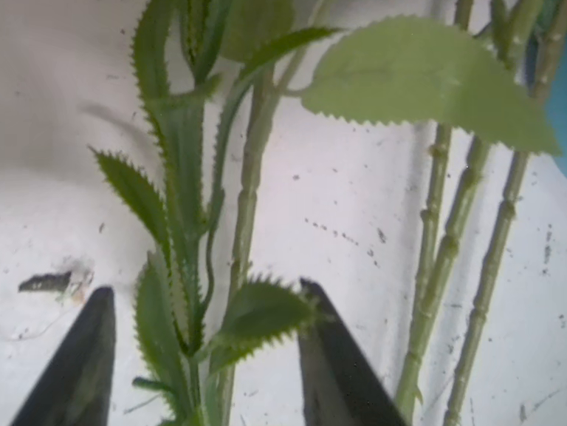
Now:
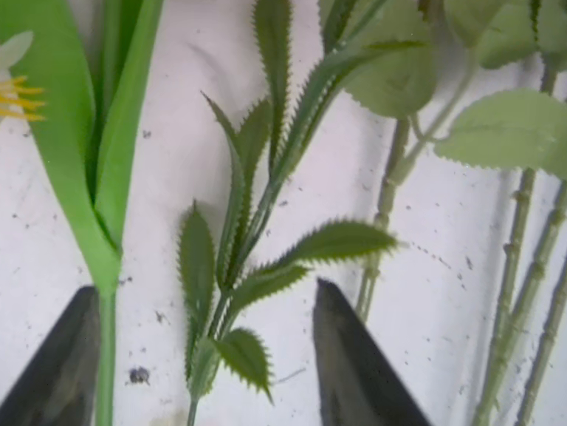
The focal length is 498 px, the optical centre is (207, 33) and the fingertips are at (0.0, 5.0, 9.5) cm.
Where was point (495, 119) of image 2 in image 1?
[379, 59]
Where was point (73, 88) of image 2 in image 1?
out of view
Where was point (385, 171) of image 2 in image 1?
[246, 137]
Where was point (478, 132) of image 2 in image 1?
[359, 78]
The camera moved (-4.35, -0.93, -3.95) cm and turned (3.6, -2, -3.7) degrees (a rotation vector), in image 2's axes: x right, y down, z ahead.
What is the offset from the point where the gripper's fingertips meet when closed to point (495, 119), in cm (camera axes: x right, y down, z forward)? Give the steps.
In image 1: (379, 59)
Lens distortion: small
Corrected for the turn = (379, 59) rotated by (-3.6, 2, 3.7) degrees = (397, 103)
Parallax in x = 397 - 495 = -98 px
Pixels from centre = 397 - 207 = 190 px
Depth = (focal length * move right - pixels from centre * move ahead) / parallax = (498 * (-4.35) - 190 * (-3.95)) / (-98) = (-2166.3 - (-750.5)) / (-98) = -1415.8 / (-98) = 14.4 cm
Right of the camera = (x - centre x) * depth / focal length = (495 - 207) * 14.4 / 498 = 8.3 cm
Down from the camera = (y - centre y) * depth / focal length = (119 - 33) * 14.4 / 498 = 2.5 cm
From the fingertips = (right, down, depth) - fingertips = (8.3, 2.5, 14.4) - (0.0, 5.0, 9.5) = (8.3, -2.5, 4.9) cm
Between the fingers? no
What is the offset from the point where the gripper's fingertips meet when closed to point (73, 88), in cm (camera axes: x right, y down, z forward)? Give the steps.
In image 1: out of view, so can't triangulate
Estimated depth: about 11.6 cm
Right of the camera = (x - centre x) * depth / focal length = (73 - 207) * 11.6 / 498 = -3.1 cm
Down from the camera = (y - centre y) * depth / focal length = (88 - 33) * 11.6 / 498 = 1.3 cm
From the fingertips = (right, down, depth) - fingertips = (-3.1, 1.3, 11.6) - (0.0, 5.0, 9.5) = (-3.1, -3.7, 2.1) cm
Between the fingers? no
